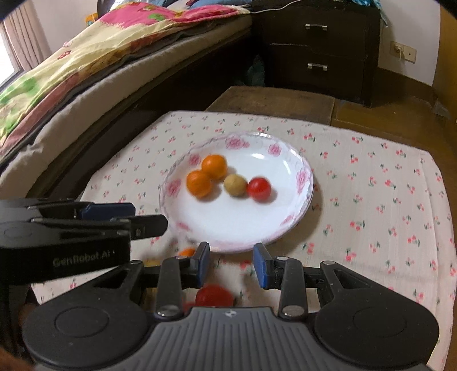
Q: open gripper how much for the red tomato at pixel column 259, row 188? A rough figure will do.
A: around 0.03 m
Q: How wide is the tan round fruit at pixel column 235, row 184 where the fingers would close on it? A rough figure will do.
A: around 0.03 m
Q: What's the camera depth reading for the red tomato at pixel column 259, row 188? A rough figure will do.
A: around 0.24 m
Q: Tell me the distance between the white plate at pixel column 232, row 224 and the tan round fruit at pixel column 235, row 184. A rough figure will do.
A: around 0.05 m
